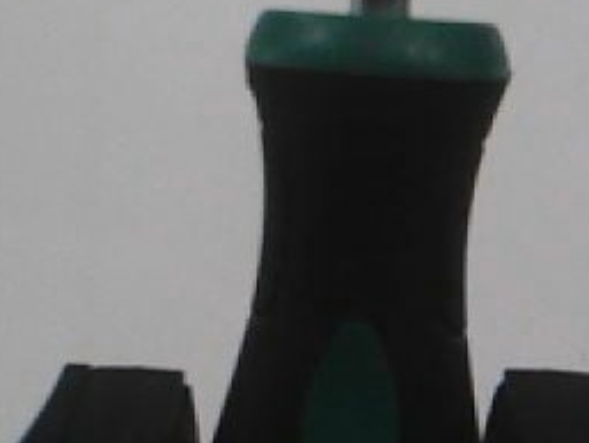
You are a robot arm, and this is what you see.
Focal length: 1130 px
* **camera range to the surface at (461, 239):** 10.6 cm
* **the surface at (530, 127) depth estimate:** 30.5 cm
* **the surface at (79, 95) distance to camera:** 33.4 cm
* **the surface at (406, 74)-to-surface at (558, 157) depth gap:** 20.6 cm
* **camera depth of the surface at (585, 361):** 29.6 cm
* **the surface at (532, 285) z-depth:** 30.2 cm
